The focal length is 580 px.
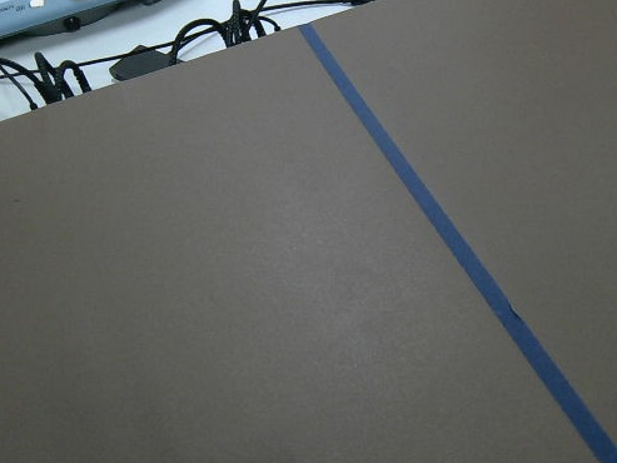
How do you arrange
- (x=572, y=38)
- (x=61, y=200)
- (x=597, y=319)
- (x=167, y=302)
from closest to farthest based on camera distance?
(x=597, y=319)
(x=167, y=302)
(x=61, y=200)
(x=572, y=38)

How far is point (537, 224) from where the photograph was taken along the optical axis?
0.30 meters

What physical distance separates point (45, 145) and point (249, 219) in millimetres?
153

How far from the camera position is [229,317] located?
29.0 cm

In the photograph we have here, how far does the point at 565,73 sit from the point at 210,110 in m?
0.23

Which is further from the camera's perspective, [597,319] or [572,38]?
[572,38]

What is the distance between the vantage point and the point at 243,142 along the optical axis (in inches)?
14.35

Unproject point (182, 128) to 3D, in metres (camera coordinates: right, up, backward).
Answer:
(-0.081, 0.067, -0.377)

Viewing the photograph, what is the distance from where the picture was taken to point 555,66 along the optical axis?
14.91 inches

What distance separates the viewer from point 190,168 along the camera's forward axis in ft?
1.16

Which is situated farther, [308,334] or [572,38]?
[572,38]

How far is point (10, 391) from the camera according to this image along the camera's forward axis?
0.28 metres

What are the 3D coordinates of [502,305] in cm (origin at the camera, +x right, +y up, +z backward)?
(9.4, -3.6, -27.8)

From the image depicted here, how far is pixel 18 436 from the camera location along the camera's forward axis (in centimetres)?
26.4

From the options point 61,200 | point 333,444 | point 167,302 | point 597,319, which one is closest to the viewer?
point 333,444

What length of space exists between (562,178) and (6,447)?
311mm

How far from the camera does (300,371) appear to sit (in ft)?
0.88

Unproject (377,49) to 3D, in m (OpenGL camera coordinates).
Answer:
(0.049, 0.128, -0.408)

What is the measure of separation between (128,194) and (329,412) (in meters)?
0.18

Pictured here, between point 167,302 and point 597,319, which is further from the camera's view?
point 167,302

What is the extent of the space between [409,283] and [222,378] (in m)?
0.10

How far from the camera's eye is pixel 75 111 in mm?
396

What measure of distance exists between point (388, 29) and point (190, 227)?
21.2cm
